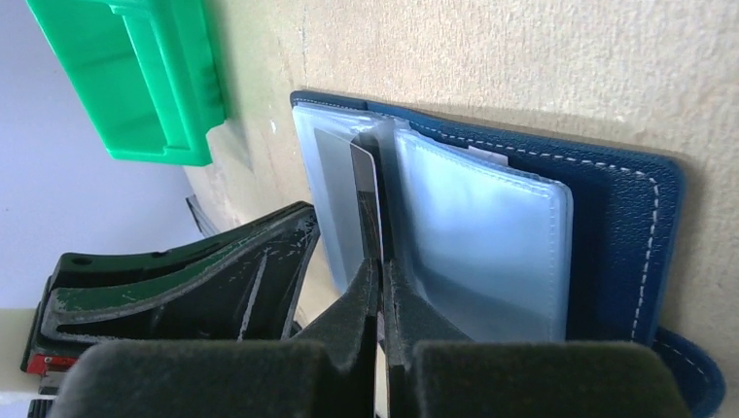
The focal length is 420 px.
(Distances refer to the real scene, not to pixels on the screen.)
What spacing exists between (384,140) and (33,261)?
2.212 feet

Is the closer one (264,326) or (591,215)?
(591,215)

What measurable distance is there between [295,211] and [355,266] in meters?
0.051

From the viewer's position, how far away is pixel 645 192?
0.077 metres

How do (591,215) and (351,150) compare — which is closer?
(591,215)

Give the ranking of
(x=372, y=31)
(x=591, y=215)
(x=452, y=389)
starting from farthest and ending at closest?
1. (x=372, y=31)
2. (x=591, y=215)
3. (x=452, y=389)

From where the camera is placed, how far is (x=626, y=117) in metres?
0.079

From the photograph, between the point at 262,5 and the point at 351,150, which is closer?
the point at 351,150

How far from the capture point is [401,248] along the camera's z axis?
147 millimetres

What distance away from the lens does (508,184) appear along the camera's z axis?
0.095 meters

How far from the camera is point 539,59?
89 mm

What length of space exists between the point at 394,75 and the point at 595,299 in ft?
0.280

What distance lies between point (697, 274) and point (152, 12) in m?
0.247

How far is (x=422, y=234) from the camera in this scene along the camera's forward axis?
133 millimetres

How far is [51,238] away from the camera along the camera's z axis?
1.993 feet

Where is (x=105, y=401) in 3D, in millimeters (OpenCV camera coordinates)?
(-20, 15, 32)

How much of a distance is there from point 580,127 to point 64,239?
720mm

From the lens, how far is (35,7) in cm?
32.4

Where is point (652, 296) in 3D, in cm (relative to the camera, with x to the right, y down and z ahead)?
(5.8, 1.8, 8.3)

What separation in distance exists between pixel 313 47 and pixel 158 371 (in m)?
0.153

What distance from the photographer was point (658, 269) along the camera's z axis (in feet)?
0.264

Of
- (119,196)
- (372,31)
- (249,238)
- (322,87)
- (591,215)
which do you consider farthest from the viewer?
(119,196)

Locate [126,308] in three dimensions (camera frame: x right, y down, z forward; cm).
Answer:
(-9.8, 4.0, 17.3)
